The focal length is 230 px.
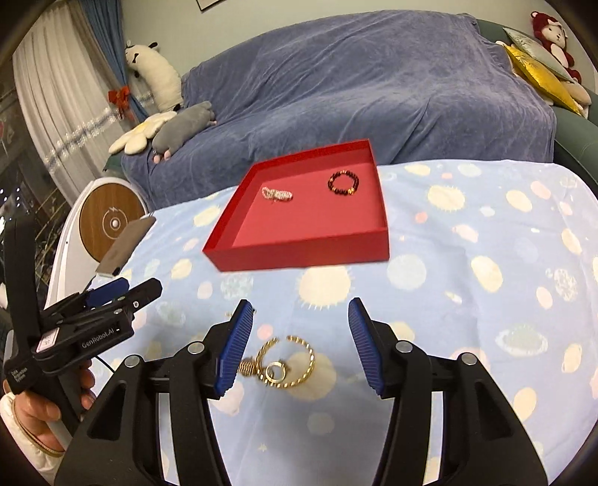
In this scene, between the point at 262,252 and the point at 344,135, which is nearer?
the point at 262,252

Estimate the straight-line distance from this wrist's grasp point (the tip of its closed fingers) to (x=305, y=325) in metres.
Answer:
0.114

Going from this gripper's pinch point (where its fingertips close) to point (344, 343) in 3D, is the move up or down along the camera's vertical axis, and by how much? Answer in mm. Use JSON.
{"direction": "down", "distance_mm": 61}

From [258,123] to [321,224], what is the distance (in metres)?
0.816

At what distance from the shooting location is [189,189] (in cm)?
103.4

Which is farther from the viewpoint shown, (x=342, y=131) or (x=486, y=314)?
(x=342, y=131)

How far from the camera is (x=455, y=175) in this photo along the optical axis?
319 mm

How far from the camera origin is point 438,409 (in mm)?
128

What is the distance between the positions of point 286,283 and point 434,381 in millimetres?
227

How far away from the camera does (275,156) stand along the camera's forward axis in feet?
2.788

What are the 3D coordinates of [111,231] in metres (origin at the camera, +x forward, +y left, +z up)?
(0.906, 0.983, 0.057)

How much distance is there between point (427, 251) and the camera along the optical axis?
244mm

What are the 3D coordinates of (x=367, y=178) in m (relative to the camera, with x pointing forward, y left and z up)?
(0.374, -0.116, 0.110)

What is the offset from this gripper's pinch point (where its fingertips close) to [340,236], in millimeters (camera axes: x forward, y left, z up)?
(106, -41, 42)

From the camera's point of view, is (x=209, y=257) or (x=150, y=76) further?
(x=150, y=76)

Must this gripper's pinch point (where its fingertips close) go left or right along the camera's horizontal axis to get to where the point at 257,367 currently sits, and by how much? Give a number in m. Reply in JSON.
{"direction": "left", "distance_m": 0.044}

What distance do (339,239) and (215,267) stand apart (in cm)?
20.2

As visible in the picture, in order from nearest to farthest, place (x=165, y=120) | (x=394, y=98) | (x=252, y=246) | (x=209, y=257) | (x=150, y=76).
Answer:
(x=252, y=246)
(x=209, y=257)
(x=394, y=98)
(x=165, y=120)
(x=150, y=76)

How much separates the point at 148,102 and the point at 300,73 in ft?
4.748

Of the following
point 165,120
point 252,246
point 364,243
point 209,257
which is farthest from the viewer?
point 165,120

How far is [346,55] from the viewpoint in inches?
33.75

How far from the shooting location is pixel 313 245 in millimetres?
251

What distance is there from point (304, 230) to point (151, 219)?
47.2 cm

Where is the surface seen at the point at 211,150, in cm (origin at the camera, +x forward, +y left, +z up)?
(91.7, 39.2, 41.1)

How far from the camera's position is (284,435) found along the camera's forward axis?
0.153 m

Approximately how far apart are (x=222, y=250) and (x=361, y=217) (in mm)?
194

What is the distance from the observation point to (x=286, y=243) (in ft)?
0.841
